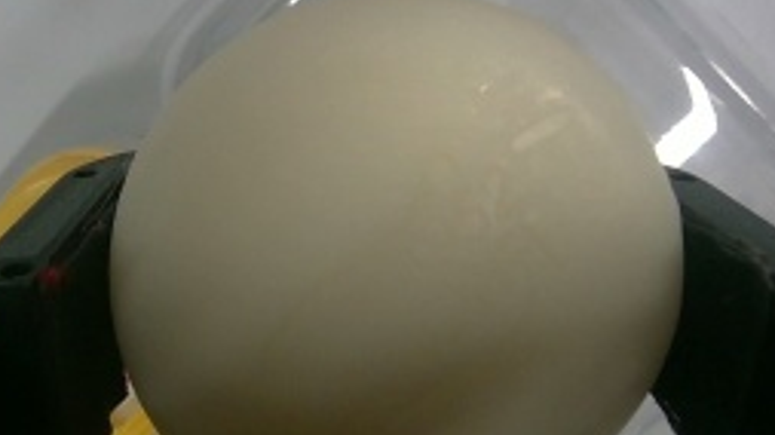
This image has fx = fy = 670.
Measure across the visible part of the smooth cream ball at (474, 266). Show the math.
True size ≈ 6.7 cm
Opposite edges: (111, 266), (678, 266)
Size in the image = 678 - 111 = 567 px
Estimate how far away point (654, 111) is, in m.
0.149
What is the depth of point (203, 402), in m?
0.077
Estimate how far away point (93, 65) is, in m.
0.163
